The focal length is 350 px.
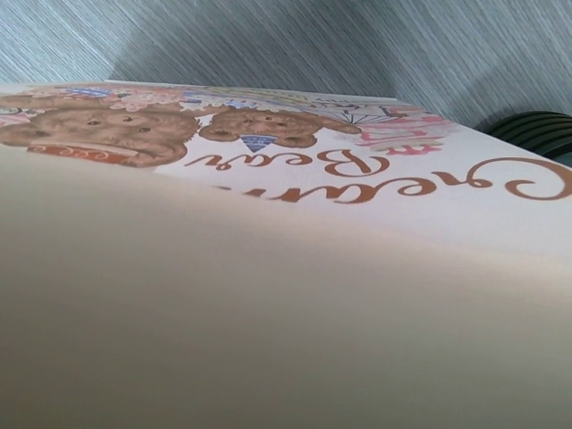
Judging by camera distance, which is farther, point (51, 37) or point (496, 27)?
point (51, 37)

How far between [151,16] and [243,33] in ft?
0.210

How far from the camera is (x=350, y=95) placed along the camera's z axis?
0.246m

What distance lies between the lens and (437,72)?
0.775ft

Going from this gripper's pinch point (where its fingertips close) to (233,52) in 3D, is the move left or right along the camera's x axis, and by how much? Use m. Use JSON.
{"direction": "left", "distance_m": 0.034}

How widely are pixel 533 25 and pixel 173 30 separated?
0.775 feet

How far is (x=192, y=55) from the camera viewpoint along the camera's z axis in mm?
243

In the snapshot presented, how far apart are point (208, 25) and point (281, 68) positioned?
56 mm

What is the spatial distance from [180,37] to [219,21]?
0.030 m

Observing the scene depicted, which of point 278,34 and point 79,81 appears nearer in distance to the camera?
point 278,34

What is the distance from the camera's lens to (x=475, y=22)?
22.4cm

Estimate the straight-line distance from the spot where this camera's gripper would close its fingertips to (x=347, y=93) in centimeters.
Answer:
14.8

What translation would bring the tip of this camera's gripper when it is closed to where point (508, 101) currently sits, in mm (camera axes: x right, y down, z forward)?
(156, -96, 90)

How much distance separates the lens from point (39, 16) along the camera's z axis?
0.790ft

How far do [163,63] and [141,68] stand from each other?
0.017 metres

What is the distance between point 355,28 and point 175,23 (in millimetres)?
121

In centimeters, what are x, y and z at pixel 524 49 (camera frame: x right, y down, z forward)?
(15.6, -10.8, 22.8)

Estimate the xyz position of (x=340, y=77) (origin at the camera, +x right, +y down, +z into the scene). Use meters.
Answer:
(0.037, -0.095, 0.242)

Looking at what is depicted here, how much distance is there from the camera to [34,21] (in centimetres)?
24.2

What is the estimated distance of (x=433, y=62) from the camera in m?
0.234

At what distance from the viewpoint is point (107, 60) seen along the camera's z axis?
0.815 ft

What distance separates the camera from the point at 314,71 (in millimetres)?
241

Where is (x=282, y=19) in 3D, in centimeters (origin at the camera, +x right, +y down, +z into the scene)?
(-0.3, -13.0, 23.1)
